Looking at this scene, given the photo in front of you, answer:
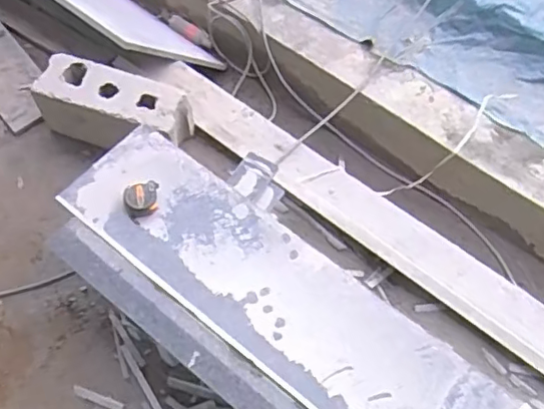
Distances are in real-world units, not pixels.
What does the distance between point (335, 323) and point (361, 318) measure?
53 mm

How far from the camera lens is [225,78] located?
6.586ft

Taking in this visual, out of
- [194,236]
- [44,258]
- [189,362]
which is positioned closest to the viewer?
[189,362]

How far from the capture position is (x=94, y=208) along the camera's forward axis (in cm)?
124.5

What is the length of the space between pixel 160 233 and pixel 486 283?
31.69 inches

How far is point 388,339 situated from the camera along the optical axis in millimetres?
1135

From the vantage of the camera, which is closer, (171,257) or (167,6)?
(171,257)

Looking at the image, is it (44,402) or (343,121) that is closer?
(44,402)

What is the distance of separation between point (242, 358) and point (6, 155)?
94.1 centimetres

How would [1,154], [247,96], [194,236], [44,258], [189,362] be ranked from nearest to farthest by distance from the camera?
[189,362] < [194,236] < [44,258] < [1,154] < [247,96]

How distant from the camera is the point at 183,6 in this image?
1975 millimetres

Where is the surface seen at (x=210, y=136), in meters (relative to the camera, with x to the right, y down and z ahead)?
(-0.175, -0.194, 1.661)

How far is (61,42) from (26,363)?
0.969 meters

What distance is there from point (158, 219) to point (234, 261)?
0.190m

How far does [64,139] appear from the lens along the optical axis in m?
1.611

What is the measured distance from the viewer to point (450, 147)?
5.610ft

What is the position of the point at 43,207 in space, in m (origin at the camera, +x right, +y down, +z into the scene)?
(-0.605, 0.007, 1.542)

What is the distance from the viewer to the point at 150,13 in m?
2.150

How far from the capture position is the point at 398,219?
1.535 metres

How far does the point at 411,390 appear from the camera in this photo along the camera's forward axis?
110.1 cm

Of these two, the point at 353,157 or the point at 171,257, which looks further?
the point at 353,157

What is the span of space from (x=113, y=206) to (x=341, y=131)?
2.522ft

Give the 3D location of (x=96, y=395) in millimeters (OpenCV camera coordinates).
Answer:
(-393, 428, 1302)
